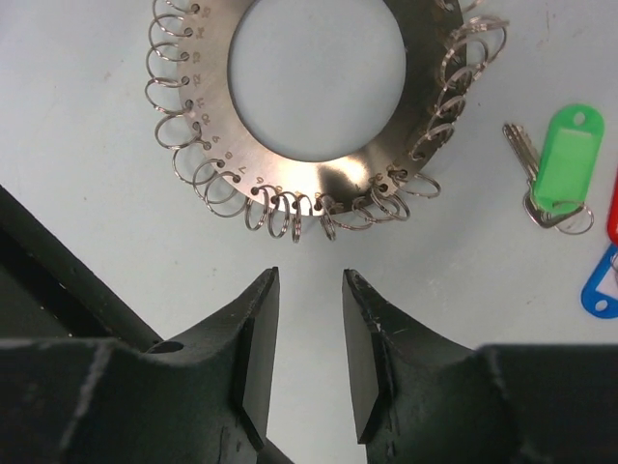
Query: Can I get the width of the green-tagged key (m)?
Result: 0.02m
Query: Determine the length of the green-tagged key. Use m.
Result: 0.05m
